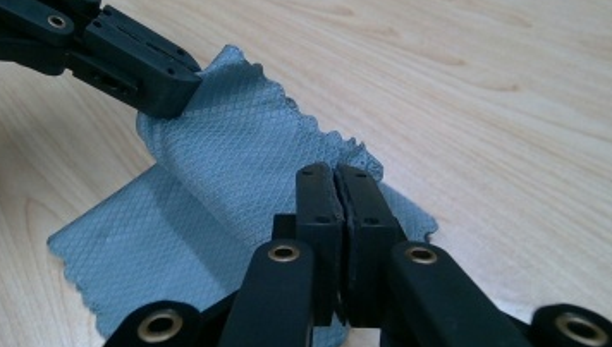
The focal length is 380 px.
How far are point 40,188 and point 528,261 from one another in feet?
0.755

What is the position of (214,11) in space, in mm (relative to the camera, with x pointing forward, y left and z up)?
(275, 68, 119)

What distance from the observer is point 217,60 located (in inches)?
5.39

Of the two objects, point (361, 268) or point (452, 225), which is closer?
point (361, 268)

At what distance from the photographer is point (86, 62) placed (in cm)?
12.7

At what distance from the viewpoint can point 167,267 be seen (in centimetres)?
15.7

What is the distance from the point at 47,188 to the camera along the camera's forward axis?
188 mm

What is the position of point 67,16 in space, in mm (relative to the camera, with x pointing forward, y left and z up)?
(135, 87, 57)

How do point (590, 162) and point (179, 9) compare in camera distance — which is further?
point (179, 9)

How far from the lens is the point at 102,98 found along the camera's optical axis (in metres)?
0.226

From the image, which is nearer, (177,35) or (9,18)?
(9,18)

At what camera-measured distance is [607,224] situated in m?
0.155

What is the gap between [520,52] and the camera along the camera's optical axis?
0.733ft

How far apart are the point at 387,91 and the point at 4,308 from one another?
209mm

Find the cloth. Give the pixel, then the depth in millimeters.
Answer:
(220, 174), 119 millimeters

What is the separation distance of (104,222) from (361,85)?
0.152 metres

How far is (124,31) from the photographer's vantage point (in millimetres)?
135
